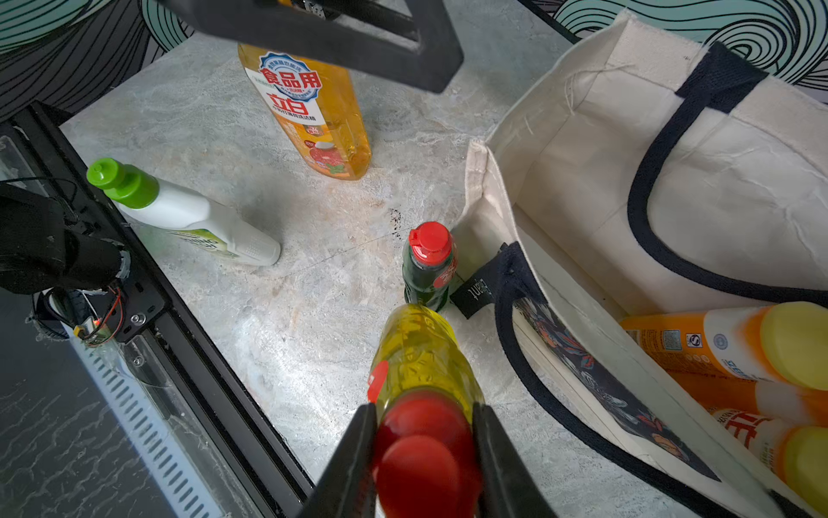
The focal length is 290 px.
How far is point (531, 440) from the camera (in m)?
0.360
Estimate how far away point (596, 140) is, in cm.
26.6
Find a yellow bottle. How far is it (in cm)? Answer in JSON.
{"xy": [306, 89], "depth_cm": 27.7}
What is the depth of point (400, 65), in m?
0.100
